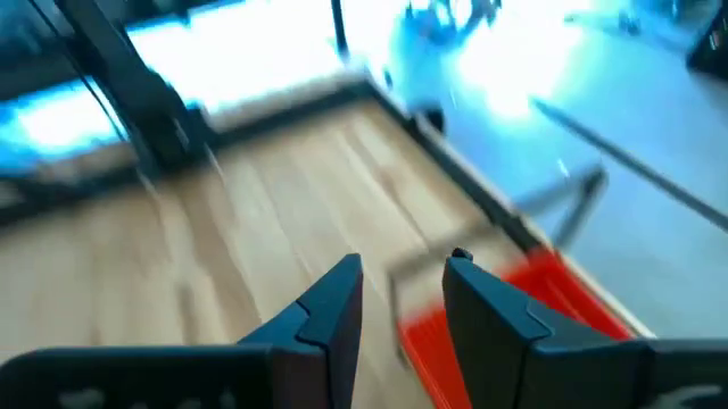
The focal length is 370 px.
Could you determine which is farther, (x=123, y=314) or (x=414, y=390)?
(x=123, y=314)

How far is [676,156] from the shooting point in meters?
1.706

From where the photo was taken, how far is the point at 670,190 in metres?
1.593

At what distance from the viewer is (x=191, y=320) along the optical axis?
1.409ft

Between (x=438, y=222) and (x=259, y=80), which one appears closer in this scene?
(x=438, y=222)

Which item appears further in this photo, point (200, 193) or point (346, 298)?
point (200, 193)

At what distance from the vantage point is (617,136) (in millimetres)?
1807

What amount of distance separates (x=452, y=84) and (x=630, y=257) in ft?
4.269

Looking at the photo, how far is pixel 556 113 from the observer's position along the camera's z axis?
6.413 feet

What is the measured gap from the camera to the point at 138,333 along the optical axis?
42.4 centimetres

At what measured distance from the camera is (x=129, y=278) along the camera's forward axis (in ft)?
1.554

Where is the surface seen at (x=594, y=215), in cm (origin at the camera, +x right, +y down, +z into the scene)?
(92.3, 3.5, 151.4)

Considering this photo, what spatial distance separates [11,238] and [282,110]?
446 mm

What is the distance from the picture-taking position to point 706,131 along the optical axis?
180.4 centimetres

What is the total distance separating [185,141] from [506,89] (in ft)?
6.338

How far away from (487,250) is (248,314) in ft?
0.983

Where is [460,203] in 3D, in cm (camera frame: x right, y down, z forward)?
(12.4, -0.4, 51.4)
